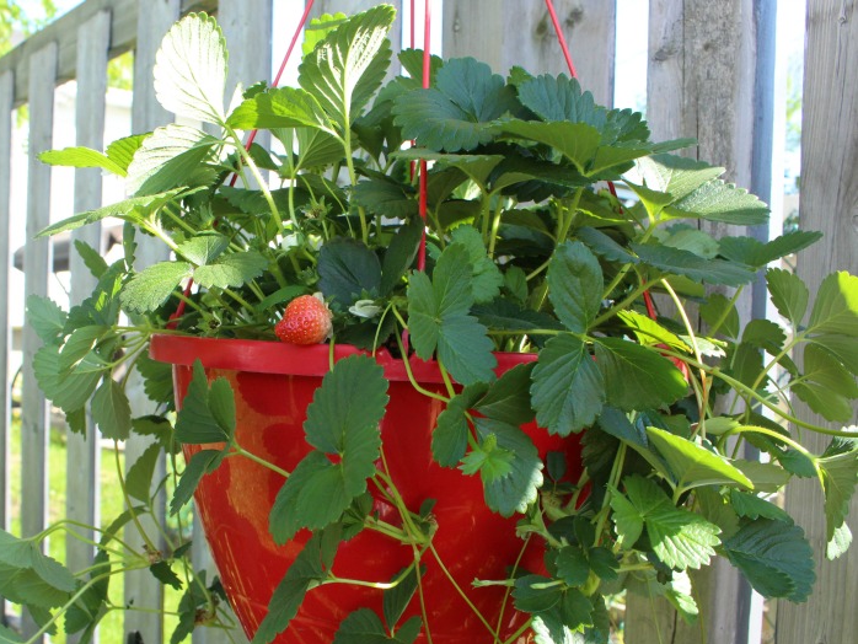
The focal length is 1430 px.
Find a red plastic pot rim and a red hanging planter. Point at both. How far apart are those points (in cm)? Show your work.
Red plastic pot rim: at (293, 355), depth ≈ 77.3 cm
Red hanging planter: at (368, 553), depth ≈ 80.0 cm
Difference across the image ≈ 11.8 cm
Depth difference = 80.0 - 77.3 = 2.7 cm
Straight-line distance = √(difference across the image² + depth difference²) = √(11.8² + 2.7²) = 12.1 cm
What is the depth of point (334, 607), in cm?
80.8
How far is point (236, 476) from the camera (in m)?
0.82
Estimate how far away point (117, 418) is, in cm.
87.2
